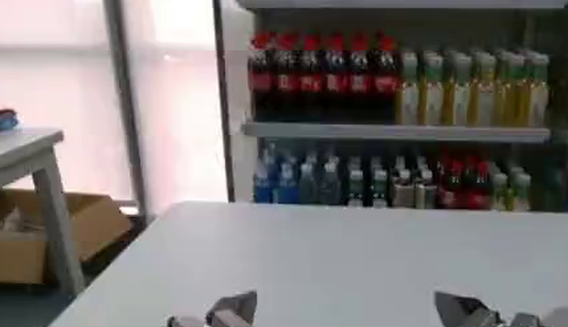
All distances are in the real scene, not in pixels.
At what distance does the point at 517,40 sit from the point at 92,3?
1.679 m

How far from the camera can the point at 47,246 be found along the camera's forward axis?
5.749 ft

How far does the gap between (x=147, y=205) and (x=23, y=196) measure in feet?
1.974

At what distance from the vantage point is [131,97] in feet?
6.587

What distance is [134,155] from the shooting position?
207.1cm

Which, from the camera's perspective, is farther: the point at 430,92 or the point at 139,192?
the point at 139,192

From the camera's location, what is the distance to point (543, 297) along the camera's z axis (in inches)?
14.24

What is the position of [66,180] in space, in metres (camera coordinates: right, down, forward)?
(-1.050, 0.088, 2.217)

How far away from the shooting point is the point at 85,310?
376 mm

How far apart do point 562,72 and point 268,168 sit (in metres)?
0.885

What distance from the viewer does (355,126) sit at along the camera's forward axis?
48.72 inches

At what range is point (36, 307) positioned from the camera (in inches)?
65.71

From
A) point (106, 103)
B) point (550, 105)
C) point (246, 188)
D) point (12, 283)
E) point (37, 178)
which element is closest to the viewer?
point (37, 178)

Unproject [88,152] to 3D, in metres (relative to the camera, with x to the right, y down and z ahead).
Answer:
(-0.917, -0.045, 2.148)

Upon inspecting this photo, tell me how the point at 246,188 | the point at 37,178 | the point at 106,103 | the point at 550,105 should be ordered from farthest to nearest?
the point at 106,103 > the point at 246,188 > the point at 550,105 > the point at 37,178

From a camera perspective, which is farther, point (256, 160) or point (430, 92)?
point (256, 160)

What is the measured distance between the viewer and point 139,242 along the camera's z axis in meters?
0.490

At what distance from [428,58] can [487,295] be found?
977 mm

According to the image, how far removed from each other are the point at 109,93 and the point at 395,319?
6.386ft

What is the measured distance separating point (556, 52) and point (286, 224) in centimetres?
106.6

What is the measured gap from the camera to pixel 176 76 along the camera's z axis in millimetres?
1971

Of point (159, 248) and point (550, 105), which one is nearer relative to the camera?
point (159, 248)

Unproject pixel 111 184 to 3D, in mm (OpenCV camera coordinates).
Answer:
(-824, 106, 2181)
